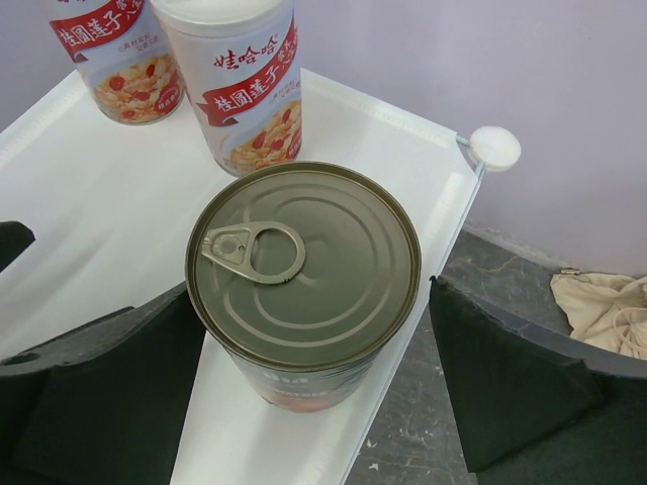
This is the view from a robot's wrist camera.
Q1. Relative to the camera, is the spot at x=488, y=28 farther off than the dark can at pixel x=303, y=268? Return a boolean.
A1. True

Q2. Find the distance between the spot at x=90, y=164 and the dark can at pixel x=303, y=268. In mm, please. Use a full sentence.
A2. From the spot at x=90, y=164 to the dark can at pixel x=303, y=268 it is 219 mm.

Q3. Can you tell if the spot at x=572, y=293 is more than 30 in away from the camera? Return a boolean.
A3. False

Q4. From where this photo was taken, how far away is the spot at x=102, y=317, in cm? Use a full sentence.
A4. The depth of the spot at x=102, y=317 is 22.5 cm.

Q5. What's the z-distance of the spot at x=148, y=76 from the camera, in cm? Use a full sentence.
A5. The camera is separated from the spot at x=148, y=76 by 25.0 cm.

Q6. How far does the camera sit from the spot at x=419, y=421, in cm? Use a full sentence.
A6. Relative to the camera, the spot at x=419, y=421 sits at a depth of 48.6 cm.

